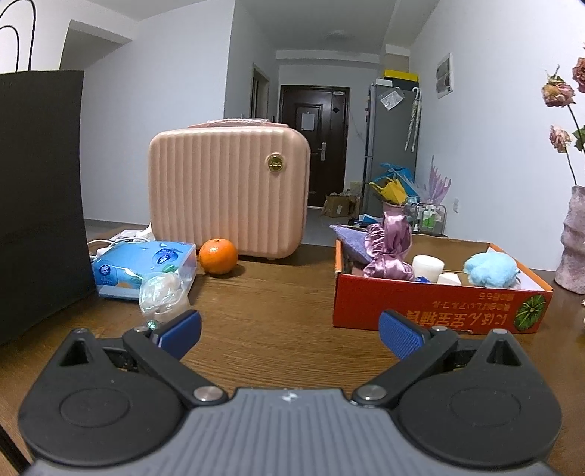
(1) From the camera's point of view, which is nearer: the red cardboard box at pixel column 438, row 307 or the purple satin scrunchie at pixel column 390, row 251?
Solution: the red cardboard box
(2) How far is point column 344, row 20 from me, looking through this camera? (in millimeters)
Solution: 2661 mm
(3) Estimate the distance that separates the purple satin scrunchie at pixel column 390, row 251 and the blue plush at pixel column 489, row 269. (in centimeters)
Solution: 15.1 cm
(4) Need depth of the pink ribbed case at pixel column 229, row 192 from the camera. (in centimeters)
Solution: 46.9 cm
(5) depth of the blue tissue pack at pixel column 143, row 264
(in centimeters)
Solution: 33.5 cm
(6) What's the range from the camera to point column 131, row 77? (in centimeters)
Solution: 247.2 cm
